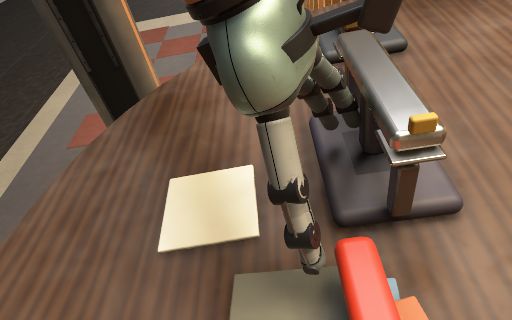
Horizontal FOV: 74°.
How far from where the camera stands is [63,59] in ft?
9.49

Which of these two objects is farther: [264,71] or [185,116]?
[185,116]

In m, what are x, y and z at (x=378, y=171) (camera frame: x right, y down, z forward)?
(0.114, 0.011, 0.318)

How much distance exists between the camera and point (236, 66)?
0.588 feet

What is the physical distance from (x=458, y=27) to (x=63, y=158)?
183.5 cm

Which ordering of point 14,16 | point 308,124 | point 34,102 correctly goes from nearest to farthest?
point 308,124, point 34,102, point 14,16

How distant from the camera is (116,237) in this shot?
0.34m

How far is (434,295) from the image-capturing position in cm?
24.6

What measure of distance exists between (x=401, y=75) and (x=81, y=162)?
1.273 ft

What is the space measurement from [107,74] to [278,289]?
902 millimetres

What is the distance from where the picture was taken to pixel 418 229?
0.941ft

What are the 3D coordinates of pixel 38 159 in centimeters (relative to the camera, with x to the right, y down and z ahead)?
(-115.9, -0.3, 182.3)

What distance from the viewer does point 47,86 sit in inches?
99.89

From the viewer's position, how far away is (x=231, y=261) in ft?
0.97

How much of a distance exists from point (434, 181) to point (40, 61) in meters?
3.45

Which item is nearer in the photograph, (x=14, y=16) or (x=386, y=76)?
(x=386, y=76)

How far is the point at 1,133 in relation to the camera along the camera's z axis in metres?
2.13

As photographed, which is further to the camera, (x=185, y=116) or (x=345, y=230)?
(x=185, y=116)

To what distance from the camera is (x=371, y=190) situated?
303mm

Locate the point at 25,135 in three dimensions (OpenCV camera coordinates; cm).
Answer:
(-137.6, -14.6, 204.3)

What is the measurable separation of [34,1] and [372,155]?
35.94 inches

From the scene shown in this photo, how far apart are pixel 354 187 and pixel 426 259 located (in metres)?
0.08

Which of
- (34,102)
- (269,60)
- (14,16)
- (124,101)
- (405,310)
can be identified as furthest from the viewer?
(14,16)
